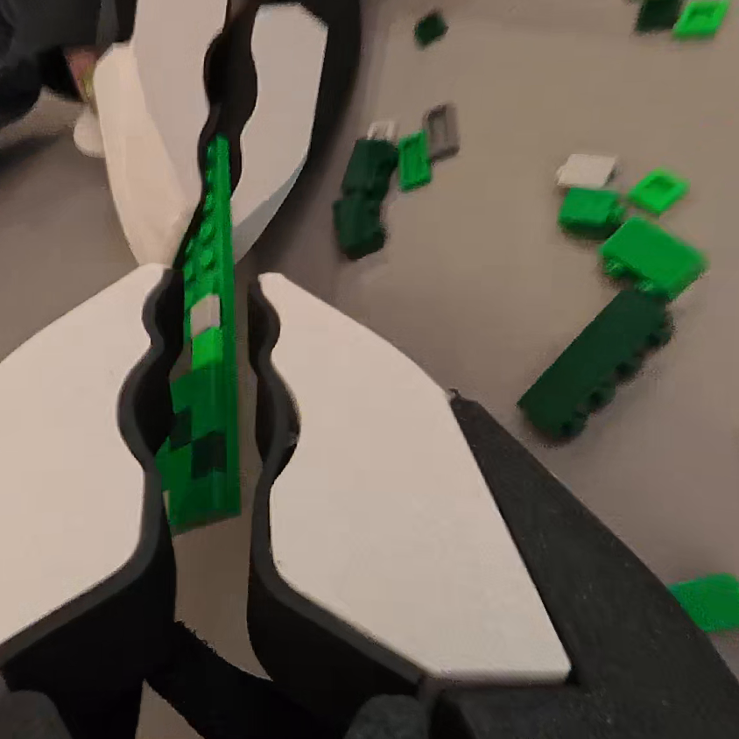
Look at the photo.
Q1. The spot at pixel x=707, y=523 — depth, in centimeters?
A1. 14.7

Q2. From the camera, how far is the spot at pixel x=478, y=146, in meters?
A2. 0.195

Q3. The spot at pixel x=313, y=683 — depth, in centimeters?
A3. 7.4

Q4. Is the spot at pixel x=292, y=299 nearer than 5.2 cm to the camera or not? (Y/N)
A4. N

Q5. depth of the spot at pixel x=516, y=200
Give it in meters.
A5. 0.185

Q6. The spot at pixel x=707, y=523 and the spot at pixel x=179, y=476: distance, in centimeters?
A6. 9.9

